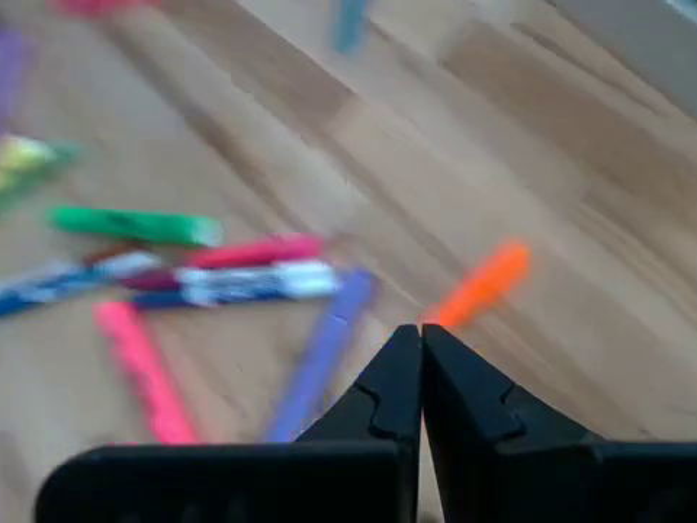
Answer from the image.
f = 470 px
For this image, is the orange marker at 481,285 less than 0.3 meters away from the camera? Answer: Yep.
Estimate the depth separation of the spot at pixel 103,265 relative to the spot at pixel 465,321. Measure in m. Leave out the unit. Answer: 0.075
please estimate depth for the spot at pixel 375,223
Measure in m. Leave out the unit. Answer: 0.266
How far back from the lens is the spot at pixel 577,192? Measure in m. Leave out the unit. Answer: 0.234
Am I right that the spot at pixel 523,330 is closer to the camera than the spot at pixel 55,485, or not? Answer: Nope.
